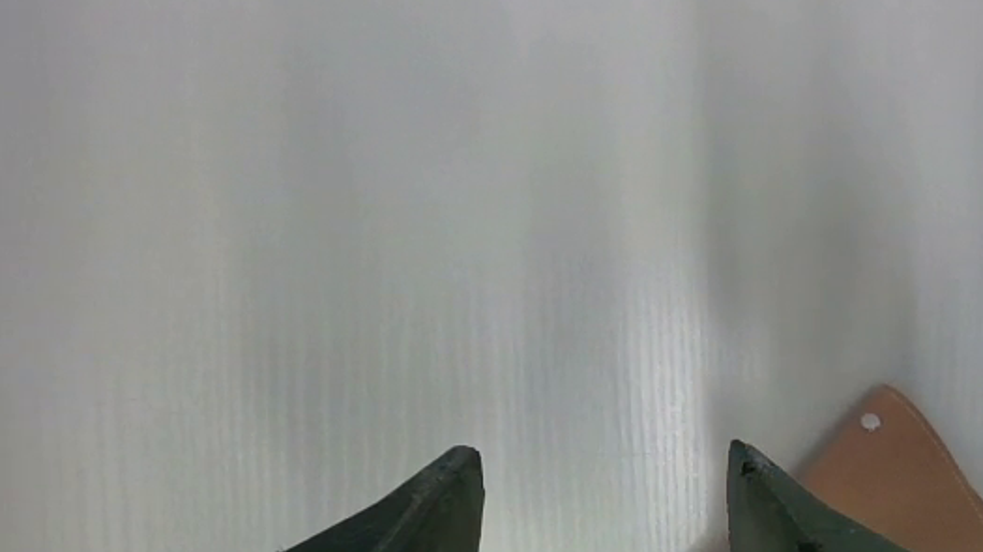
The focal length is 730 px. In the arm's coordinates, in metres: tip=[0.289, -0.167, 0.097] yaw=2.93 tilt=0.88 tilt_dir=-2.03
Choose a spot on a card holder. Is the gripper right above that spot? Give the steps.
Card holder: pixel (897, 481)
Spot straight below the gripper: (529, 424)
Offset right in the image: about 0.128 m
Offset up in the image: about -0.023 m
Image right, in the arm's axes = (cos(yaw), sin(yaw)) = (cos(2.93), sin(2.93)) = (-0.978, 0.210)
Image up, in the arm's axes = (-sin(yaw), cos(yaw)) = (-0.210, -0.978)
Move = offset right * image right + offset up * image up = 0.128 * (-0.978, 0.210) + (-0.023) * (-0.210, -0.978) = (-0.120, 0.049) m
Goal = tip + move = (0.289, -0.167) + (-0.120, 0.049) = (0.169, -0.118) m
Length of the move = sqrt((-0.120)^2 + 0.049^2) = 0.130 m
Lined up (within 0.02 m)? 0.130 >= 0.02, so no
